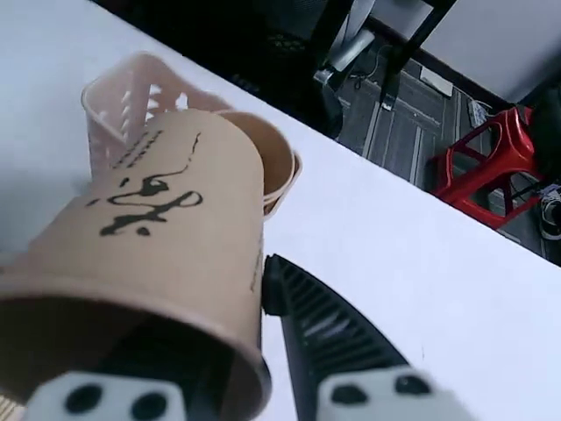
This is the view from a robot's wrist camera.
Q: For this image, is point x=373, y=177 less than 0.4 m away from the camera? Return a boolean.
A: False
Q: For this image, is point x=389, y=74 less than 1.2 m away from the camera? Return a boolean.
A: False
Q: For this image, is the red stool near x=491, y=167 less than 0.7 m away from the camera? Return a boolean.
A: False
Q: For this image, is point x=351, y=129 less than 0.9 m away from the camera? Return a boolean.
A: False
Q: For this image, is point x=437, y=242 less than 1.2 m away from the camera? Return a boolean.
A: True
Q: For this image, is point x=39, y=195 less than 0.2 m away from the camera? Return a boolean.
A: False
